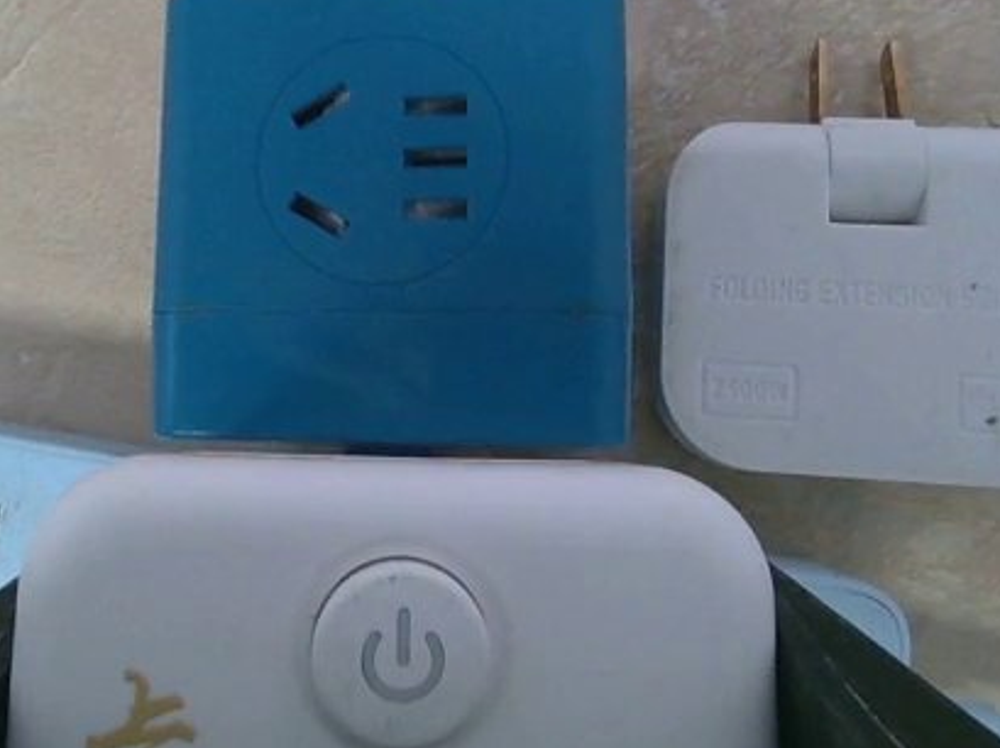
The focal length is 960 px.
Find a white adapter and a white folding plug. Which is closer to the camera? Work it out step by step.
White adapter: at (389, 678), depth ≈ 6.5 cm
White folding plug: at (878, 297), depth ≈ 14.7 cm
Comparison: 6.5 < 14.7
Answer: white adapter
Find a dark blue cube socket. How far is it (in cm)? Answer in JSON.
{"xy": [389, 204], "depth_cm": 11.5}
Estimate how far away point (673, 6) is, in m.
0.172
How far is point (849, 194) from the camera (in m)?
0.149
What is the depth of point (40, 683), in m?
0.068
